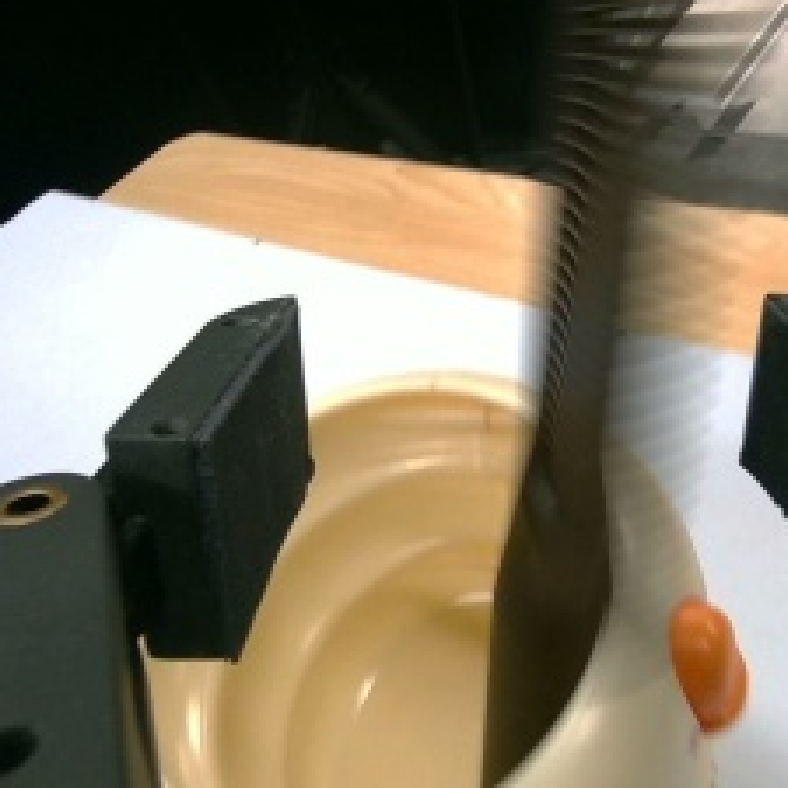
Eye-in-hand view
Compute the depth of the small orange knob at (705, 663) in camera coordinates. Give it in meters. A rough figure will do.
0.11m or so.
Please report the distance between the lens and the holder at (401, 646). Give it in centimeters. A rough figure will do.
Maybe 20cm.
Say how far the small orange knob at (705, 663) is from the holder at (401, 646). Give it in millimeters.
It comes to 110mm.
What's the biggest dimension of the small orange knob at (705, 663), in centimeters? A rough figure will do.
around 2cm
